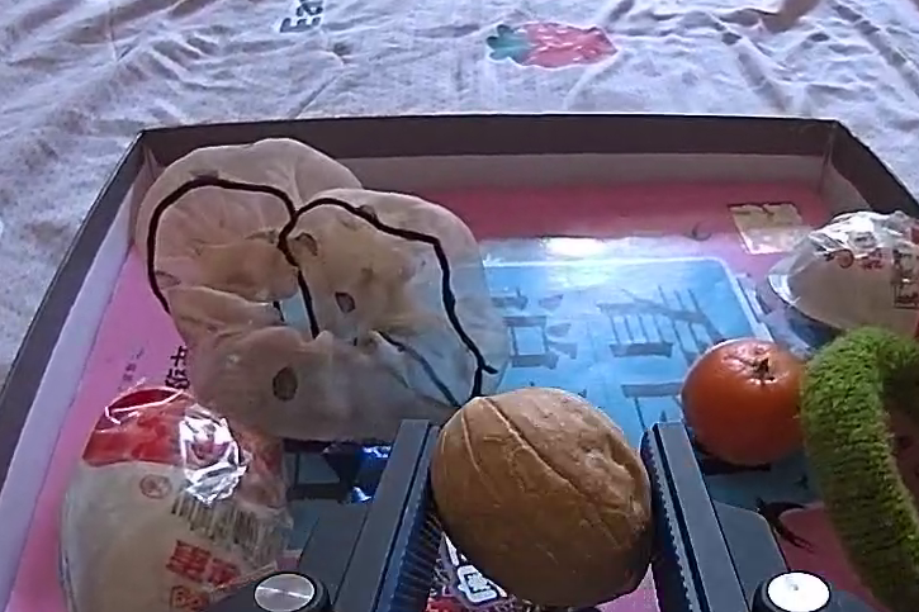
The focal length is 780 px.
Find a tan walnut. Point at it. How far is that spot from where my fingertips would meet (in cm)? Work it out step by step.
Where the fingertips would meet: at (549, 445), depth ≈ 13.1 cm
Tan walnut: at (541, 520), depth ≈ 9.2 cm
Forward = object depth − fingertip depth = 9.2 − 13.1 = -3.9 cm
Right of the fingertips ≈ -0.1 cm
Down from the fingertips ≈ 0.0 cm
Straight-line distance = √(forward² + right² + down²) = √((-3.9)² + (-0.1)² + 0.0²) = 3.9 cm
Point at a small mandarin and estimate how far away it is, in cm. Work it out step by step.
Position in the image: (740, 397)
Edges: (740, 466), (742, 337)
Span in the image = √((742 − 740)² + (466 − 337)²) = 129 px
Real span ≈ 3.6 cm
Distance from the camera = focal length × real span ÷ span in the image = 780 × 3.6 ÷ 129 = 21.8 cm
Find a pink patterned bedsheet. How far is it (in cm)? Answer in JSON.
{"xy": [435, 5], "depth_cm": 45.2}
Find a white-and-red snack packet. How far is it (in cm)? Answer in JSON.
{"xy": [171, 513], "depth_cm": 13.5}
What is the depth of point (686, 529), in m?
0.089
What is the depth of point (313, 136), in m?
0.301
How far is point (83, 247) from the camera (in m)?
0.231
